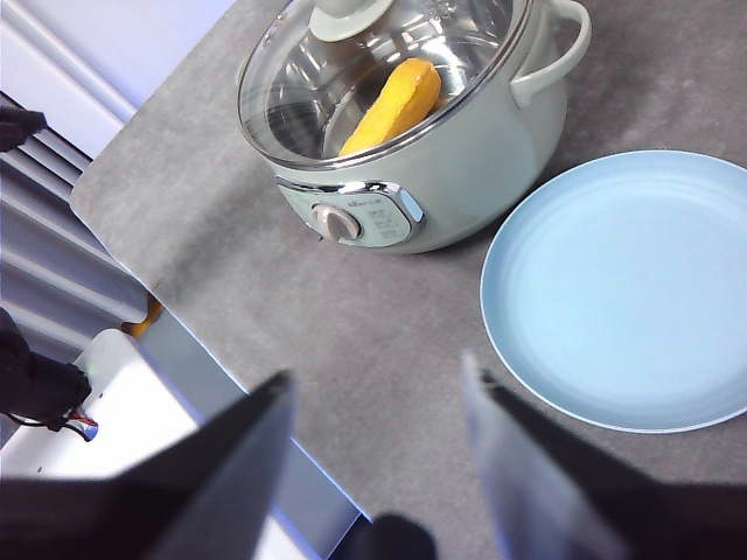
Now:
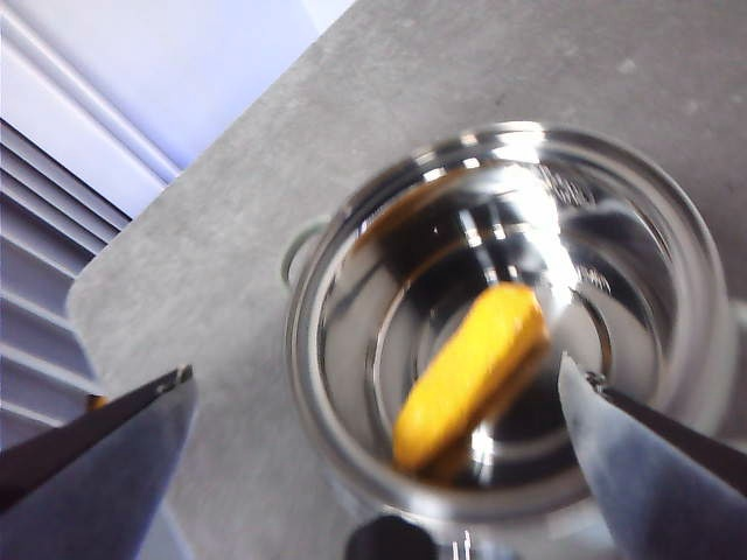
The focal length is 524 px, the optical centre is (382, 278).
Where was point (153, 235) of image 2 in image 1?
[139, 135]
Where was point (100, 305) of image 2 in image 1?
[100, 194]
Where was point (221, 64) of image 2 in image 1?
[188, 27]
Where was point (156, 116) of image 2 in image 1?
[133, 79]
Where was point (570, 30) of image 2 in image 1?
out of view
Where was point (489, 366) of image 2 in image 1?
[398, 111]
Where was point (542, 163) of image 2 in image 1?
out of view
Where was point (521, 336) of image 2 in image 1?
[420, 88]
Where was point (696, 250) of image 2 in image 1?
out of view
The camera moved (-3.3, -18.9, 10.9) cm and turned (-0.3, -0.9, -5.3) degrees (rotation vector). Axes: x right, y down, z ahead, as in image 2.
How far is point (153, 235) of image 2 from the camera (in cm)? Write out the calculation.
Match in image 1: (139, 135)
Lens distortion: small
With the camera's turn undone = (139, 135) rotated by (0.3, 0.9, 5.3) degrees = (163, 112)
Disparity in y = 112 - 235 = -123 px
Pixels from centre = 112 - 278 = -166 px
Depth = (focal length · move down - pixels from centre · move ahead) / disparity = (524 · (-18.9) - (-166) · 10.9) / (-123) = (-9903.6 - (-1809.4)) / (-123) = -8094.2 / (-123) = 65.8 cm
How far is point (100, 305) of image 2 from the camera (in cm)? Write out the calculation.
Match in image 1: (100, 194)
Lens distortion: small
With the camera's turn undone = (100, 194) rotated by (0.3, 0.9, 5.3) degrees = (119, 167)
Disparity in y = 167 - 305 = -138 px
Pixels from centre = 167 - 278 = -111 px
Depth = (focal length · move down - pixels from centre · move ahead) / disparity = (524 · (-18.9) - (-111) · 10.9) / (-138) = (-9903.6 - (-1209.9)) / (-138) = -8693.7 / (-138) = 63.0 cm
